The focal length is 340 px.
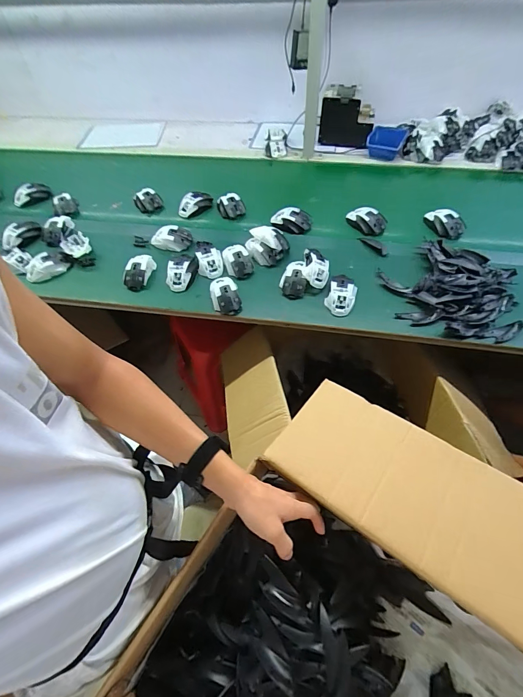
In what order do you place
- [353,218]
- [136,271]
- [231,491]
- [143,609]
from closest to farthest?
[231,491], [143,609], [136,271], [353,218]

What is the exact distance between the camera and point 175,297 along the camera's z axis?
2.757 ft

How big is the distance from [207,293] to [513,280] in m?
0.750

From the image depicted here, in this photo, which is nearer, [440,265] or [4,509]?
[4,509]

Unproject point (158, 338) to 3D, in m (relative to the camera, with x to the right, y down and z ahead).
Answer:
(-0.468, -0.047, 1.529)

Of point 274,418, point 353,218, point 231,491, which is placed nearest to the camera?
point 231,491

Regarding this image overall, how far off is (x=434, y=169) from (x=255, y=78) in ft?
2.279

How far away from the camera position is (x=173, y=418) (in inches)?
16.33

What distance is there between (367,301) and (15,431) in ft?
2.401

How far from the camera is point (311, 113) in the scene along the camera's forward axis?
120.5 cm

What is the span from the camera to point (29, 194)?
107.0 cm

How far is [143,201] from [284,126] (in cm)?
67.6

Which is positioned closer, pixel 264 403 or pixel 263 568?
pixel 263 568

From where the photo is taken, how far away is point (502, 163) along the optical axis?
3.720 ft

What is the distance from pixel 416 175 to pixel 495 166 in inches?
10.22

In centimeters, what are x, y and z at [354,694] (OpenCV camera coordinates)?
(11.7, 43.5, 42.2)

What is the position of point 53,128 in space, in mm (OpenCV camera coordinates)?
(-836, -886, 1353)

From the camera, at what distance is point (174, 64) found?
123.4 centimetres

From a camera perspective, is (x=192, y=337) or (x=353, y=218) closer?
(x=353, y=218)

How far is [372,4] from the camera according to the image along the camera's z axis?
106.9 centimetres

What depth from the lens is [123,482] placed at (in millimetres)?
377

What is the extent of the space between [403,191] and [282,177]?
0.419 meters

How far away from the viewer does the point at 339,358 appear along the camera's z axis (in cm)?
105.1
